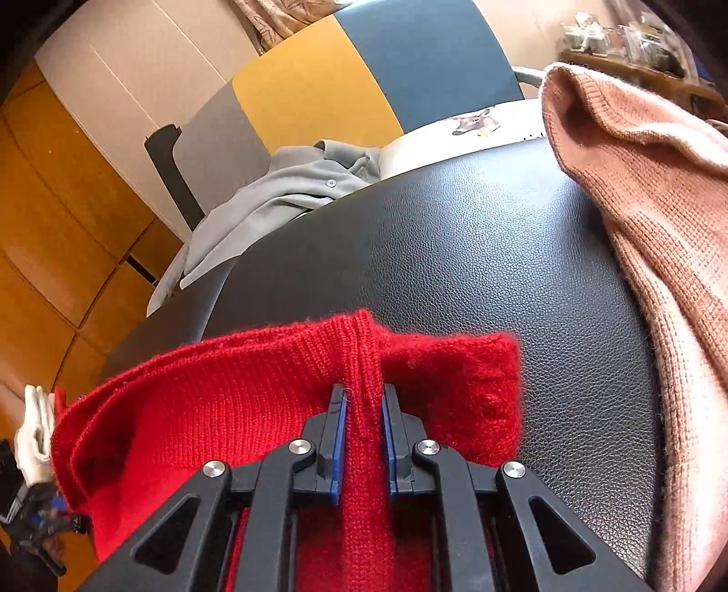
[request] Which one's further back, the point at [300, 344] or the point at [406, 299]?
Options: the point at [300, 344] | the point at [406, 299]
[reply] the point at [406, 299]
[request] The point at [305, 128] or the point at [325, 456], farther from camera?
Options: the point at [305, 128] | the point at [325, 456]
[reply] the point at [305, 128]
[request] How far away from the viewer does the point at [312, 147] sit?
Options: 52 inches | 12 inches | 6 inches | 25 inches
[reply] 25 inches
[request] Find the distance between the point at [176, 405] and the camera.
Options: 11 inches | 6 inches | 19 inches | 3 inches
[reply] 6 inches
